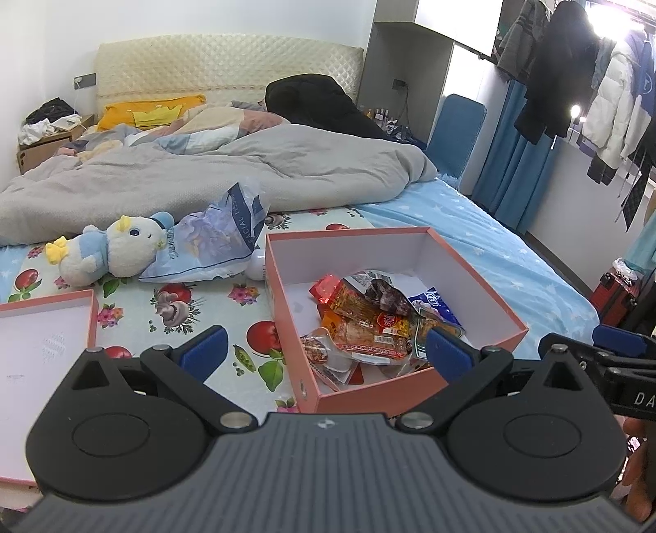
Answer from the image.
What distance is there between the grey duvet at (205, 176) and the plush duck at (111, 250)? 36.3 cm
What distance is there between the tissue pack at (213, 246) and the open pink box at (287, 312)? 22.2 cm
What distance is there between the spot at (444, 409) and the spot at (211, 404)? 5.5 cm
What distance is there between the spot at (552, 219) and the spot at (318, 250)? 232.1 cm
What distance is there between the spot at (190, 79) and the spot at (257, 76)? 43.5 cm
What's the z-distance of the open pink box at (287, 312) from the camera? 37.4 cm
